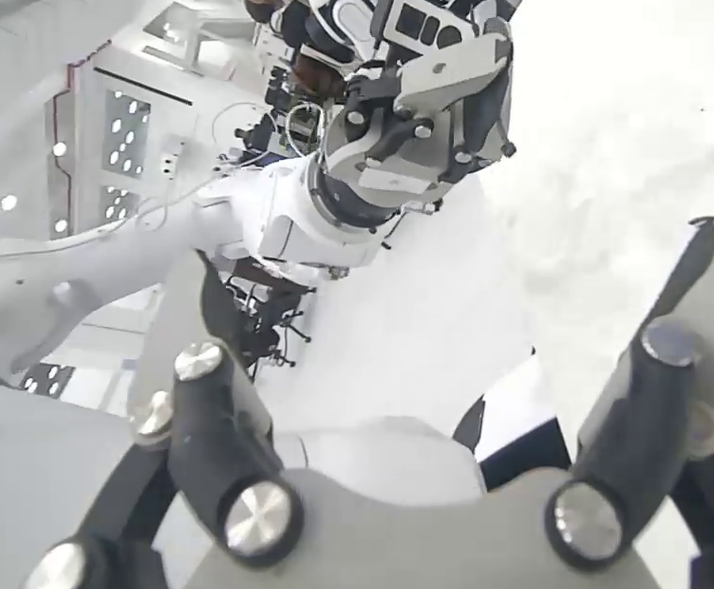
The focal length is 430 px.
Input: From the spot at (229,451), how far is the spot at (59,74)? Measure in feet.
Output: Approximately 17.8 ft.
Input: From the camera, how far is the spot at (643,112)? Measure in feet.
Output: The spot at (643,112) sits about 0.8 ft away.
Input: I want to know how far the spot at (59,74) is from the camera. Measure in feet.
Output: It's 14.2 ft away.
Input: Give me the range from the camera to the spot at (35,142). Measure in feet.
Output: The camera is 15.1 ft from the spot at (35,142).
